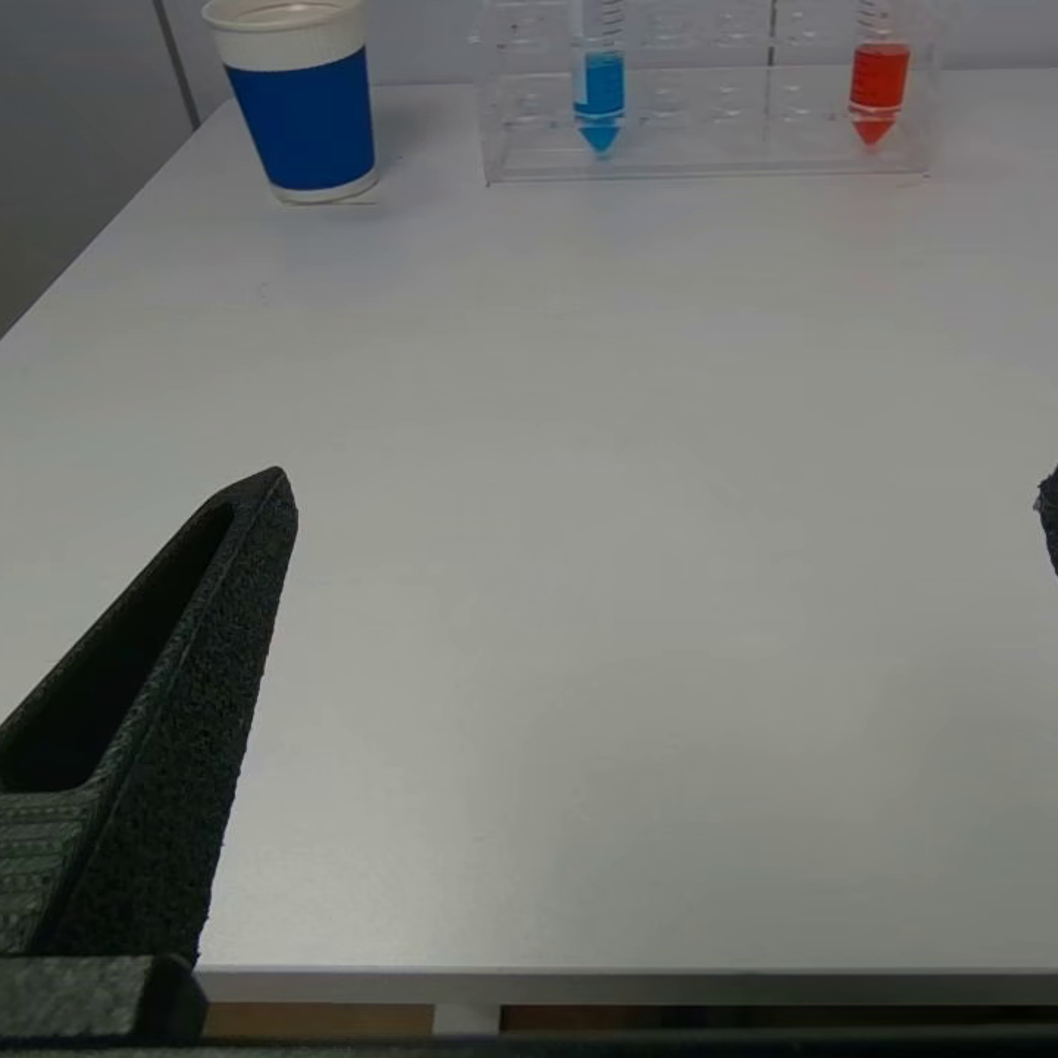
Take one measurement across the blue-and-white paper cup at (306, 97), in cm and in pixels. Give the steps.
Physical size: about 6.4 cm
Opposite edges: (240, 103), (368, 93)
Size in pixels = sqrt((368 - 240)^2 + (103 - 93)^2) = 128 px
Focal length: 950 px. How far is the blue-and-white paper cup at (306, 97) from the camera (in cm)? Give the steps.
Depth = focal length * physical size / size in pixels = 950 * 6.4 / 128 = 47.5 cm
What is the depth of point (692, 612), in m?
0.280
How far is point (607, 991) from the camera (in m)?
0.207
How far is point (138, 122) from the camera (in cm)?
72.5
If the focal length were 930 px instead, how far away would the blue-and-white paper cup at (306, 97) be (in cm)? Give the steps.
Depth = focal length * physical size / size in pixels = 930 * 6.4 / 128 = 46.5 cm
